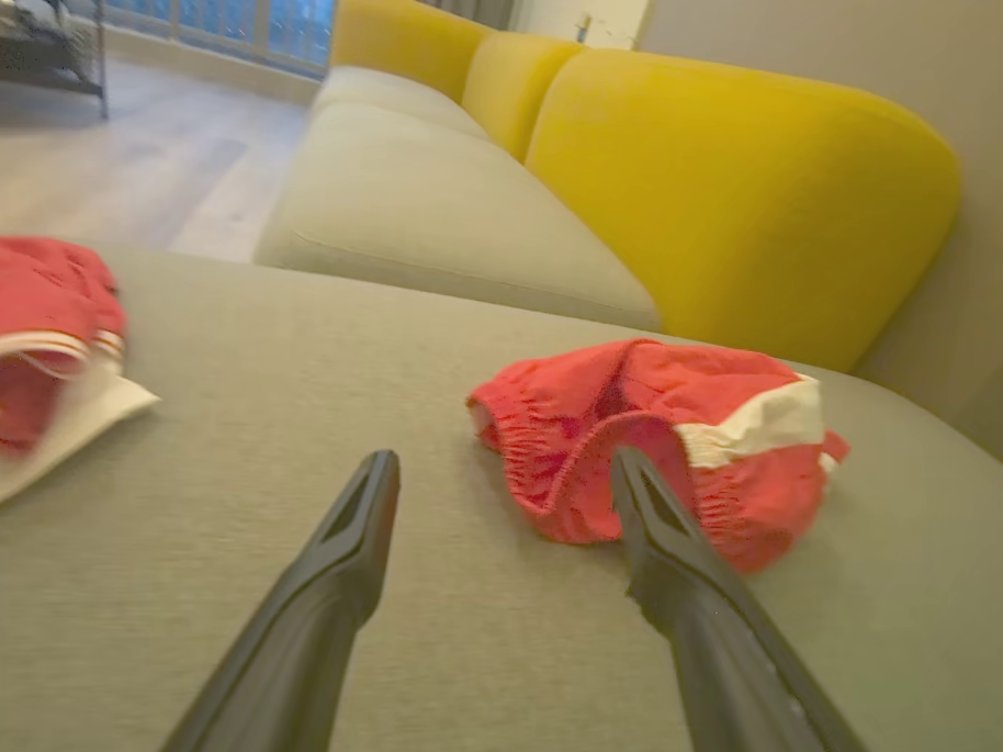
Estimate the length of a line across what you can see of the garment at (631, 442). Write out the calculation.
Actual size ≈ 19.2 cm
Edges: (472, 418), (829, 474)
Size in the image = √((829 - 472)² + (474 - 418)²) = 361 px
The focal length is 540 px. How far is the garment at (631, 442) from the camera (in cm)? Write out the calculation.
Depth = focal length · actual size / size in the image = 540 · 19.2 / 361 = 28.7 cm
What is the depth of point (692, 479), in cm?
23.4
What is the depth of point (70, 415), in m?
0.22
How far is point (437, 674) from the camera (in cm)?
20.0
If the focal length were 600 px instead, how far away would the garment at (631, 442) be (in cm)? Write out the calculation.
Depth = focal length · actual size / size in the image = 600 · 19.2 / 361 = 31.9 cm
